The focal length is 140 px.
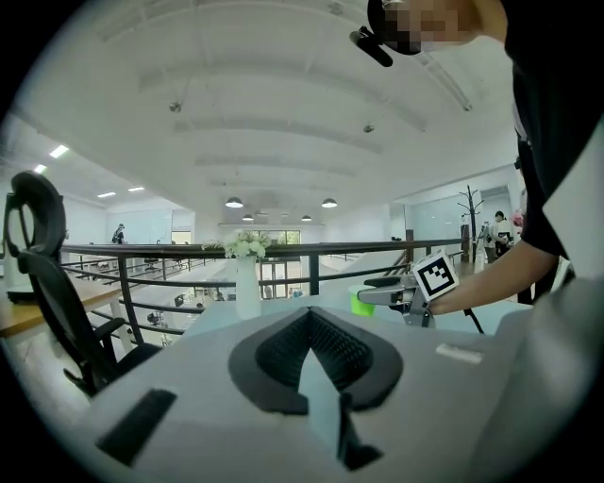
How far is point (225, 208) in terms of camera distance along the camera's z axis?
19.327 ft

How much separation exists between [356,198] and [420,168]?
2608mm

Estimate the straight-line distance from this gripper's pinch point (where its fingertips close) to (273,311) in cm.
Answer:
51.7

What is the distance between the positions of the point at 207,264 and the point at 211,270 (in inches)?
18.56

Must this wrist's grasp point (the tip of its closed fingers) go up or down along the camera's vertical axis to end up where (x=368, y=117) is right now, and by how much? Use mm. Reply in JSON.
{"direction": "up", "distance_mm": 2798}

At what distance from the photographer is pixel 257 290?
1.685 feet

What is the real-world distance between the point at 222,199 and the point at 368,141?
19.291 ft

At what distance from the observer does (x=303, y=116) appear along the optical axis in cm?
259.0

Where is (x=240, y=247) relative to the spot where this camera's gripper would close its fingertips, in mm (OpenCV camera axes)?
(-227, -26, 334)

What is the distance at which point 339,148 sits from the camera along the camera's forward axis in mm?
3673

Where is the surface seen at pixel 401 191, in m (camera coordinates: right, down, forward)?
(2.571, -1.319, 3.351)

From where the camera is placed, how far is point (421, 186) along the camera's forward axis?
9.133ft

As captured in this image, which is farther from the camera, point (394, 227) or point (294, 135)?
point (394, 227)

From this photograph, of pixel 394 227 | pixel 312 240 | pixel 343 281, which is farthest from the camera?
pixel 312 240

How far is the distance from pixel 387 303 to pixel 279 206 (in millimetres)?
6524

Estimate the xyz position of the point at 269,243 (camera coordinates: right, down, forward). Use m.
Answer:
(-0.146, 0.017, 0.546)

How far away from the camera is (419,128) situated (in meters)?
2.235

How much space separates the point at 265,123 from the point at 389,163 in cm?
353.9

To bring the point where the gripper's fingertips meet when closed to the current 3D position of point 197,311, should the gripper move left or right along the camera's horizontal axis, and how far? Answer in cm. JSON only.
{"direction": "left", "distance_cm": 77.0}

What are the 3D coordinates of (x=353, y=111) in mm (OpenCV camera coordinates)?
(1001, -2752, 2370)

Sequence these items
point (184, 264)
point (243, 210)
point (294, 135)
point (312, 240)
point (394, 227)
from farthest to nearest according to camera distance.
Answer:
point (312, 240) > point (243, 210) > point (394, 227) > point (184, 264) > point (294, 135)

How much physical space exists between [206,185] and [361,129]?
215.23 inches

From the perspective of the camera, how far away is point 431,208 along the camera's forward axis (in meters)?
3.845

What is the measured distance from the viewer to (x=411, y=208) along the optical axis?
14.801 ft

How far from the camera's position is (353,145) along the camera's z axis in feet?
11.264

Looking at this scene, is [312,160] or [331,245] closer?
[331,245]

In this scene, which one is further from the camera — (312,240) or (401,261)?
(312,240)
